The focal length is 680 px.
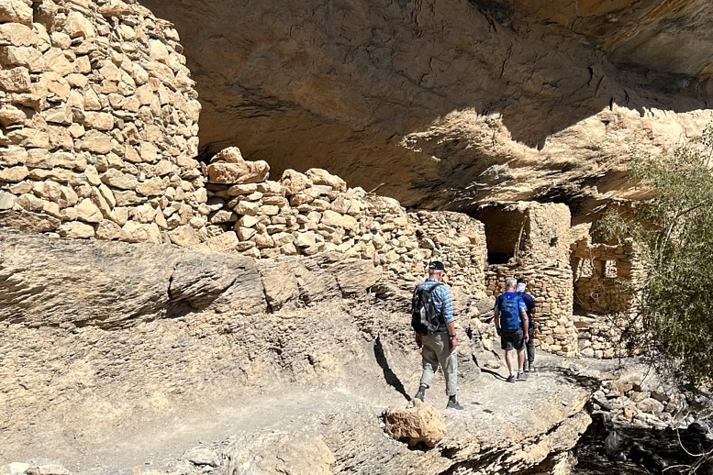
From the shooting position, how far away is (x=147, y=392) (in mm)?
4038

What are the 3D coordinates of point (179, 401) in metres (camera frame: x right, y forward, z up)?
(-1.09, 4.19, -1.01)

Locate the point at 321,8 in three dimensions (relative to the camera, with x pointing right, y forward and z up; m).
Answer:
(-0.39, 7.52, 2.58)

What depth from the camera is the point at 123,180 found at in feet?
13.6

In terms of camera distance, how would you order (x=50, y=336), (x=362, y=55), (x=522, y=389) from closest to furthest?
1. (x=50, y=336)
2. (x=522, y=389)
3. (x=362, y=55)

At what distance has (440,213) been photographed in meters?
8.74

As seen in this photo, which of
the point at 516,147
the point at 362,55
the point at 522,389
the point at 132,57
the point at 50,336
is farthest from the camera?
the point at 516,147

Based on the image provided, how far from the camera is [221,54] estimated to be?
706 cm

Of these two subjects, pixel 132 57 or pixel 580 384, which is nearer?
pixel 132 57

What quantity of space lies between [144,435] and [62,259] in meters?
1.08

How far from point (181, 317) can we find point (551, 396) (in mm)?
3773

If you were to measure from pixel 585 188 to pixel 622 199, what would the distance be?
1.15 meters

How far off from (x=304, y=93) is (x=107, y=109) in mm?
3890

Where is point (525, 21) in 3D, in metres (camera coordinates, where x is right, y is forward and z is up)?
(2.38, 9.53, 3.06)

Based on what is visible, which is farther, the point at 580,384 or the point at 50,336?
the point at 580,384

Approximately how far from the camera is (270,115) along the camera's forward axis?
7.88m

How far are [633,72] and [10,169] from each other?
10.1m

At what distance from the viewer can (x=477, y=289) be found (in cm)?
886

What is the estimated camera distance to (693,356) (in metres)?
6.67

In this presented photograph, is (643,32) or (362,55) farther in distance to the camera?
(643,32)

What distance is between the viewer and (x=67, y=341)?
373 centimetres

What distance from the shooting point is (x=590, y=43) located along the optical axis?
10.2 metres

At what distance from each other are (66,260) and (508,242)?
8.75 meters
